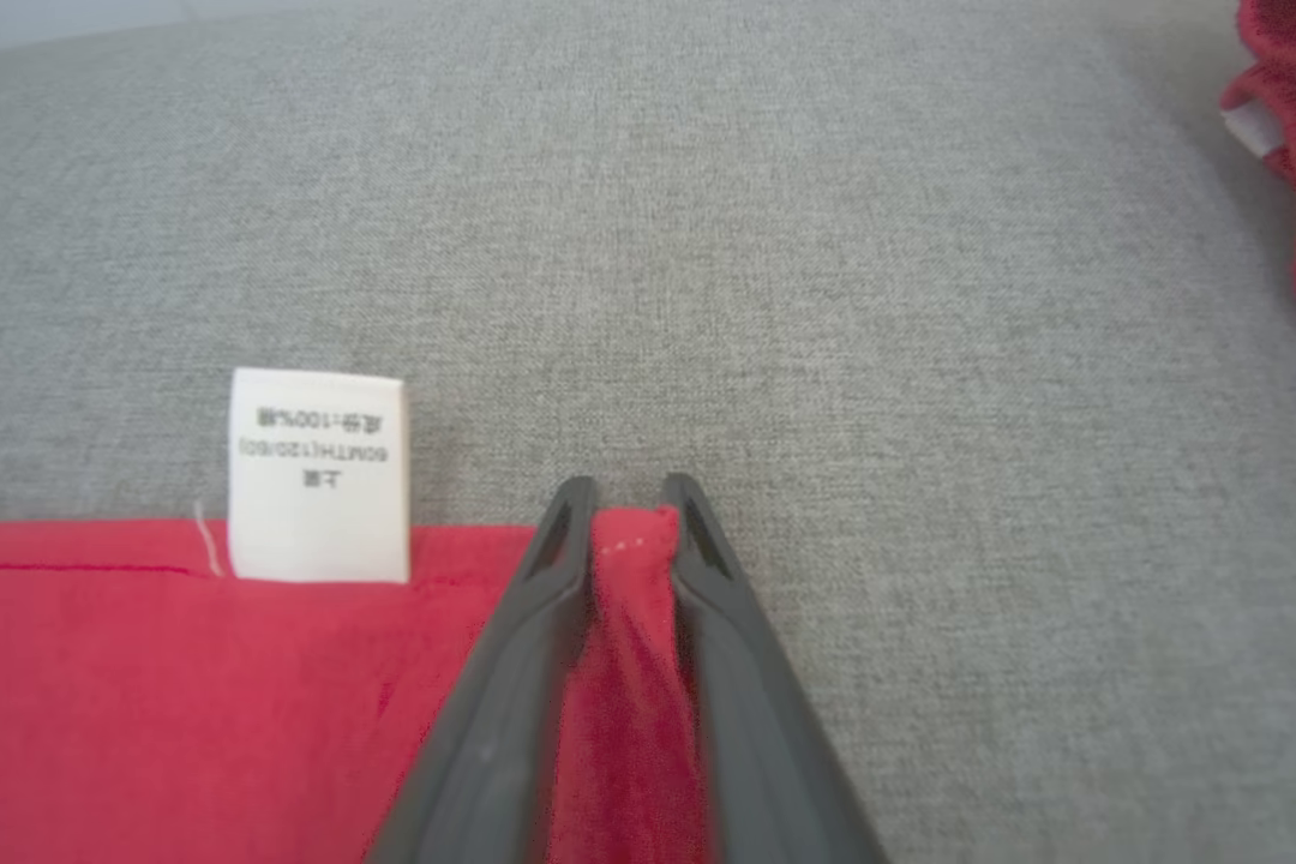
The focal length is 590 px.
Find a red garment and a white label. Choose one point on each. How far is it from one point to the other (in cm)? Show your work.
Red garment: at (149, 712), depth: about 9.1 cm
White label: at (319, 421), depth: about 8.8 cm
Difference across the image: about 5.4 cm
Depth difference = 9.1 - 8.8 = 0.3 cm
Total distance = sqrt(difference across the image^2 + depth difference^2) = sqrt(5.4^2 + 0.3^2) = 5.4 cm
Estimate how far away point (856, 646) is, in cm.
9.5
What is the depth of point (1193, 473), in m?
0.105
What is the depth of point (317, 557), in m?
0.095
